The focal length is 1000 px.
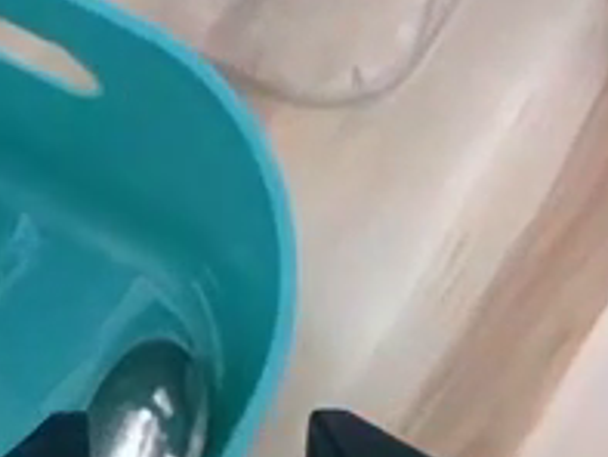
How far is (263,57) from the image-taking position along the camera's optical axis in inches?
11.71

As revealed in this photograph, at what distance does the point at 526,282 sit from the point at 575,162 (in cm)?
3.5

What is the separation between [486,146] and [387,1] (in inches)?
2.02

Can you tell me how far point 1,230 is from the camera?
0.282m

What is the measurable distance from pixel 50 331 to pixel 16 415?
2.5cm

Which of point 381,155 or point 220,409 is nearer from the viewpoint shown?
point 220,409

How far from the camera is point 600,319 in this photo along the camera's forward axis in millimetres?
275

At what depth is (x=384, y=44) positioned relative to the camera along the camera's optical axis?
0.297 meters

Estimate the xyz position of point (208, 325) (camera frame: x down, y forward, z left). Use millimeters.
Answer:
(26, 269, 26)

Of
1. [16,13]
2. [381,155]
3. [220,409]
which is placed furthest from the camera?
[381,155]

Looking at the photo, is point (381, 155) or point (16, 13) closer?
point (16, 13)

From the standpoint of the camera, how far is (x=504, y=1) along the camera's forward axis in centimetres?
29.8

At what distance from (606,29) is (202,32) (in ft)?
0.364

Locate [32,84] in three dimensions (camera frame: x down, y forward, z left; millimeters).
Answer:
(-32, 219, 61)

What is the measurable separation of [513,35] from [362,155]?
5.3cm

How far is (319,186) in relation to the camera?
0.287 meters

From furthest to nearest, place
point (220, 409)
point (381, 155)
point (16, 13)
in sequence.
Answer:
point (381, 155) → point (220, 409) → point (16, 13)

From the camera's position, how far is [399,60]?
11.62 inches

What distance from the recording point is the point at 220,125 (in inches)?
6.80

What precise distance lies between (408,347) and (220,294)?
0.053 metres

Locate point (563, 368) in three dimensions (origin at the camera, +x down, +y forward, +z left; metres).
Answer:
(0.036, 0.271, -0.064)

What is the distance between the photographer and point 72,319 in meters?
0.274
